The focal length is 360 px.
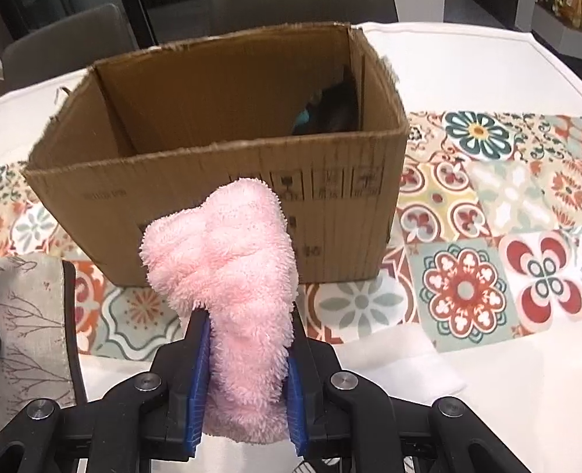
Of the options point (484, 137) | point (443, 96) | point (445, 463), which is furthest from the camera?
point (443, 96)

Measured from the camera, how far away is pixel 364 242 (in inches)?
9.44

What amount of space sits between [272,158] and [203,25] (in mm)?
2791

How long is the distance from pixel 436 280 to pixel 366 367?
3.85 inches

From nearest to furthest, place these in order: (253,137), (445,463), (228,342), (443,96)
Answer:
(445,463), (228,342), (253,137), (443,96)

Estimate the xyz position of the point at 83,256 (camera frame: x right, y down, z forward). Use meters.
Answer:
(-0.216, 0.024, 0.330)

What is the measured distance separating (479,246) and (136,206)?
289 mm

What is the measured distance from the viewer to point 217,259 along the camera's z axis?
0.107m

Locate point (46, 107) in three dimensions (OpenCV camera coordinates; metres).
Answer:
(-0.472, -0.252, 0.547)

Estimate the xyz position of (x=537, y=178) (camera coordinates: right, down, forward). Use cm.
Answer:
(29.0, -6.2, 34.2)

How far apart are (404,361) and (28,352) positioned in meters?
0.242

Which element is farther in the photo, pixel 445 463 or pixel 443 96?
pixel 443 96

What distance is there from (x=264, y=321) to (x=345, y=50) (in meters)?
0.254

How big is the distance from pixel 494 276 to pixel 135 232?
0.295 metres

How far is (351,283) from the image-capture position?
11.58 inches

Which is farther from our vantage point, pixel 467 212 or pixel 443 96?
pixel 443 96

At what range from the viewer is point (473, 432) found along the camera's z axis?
59 millimetres

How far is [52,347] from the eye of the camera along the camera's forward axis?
147 millimetres

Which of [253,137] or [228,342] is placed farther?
[253,137]

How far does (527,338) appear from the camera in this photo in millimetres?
247

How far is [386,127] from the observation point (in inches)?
8.42

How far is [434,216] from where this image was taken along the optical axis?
325 millimetres

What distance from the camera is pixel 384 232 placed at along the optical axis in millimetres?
231
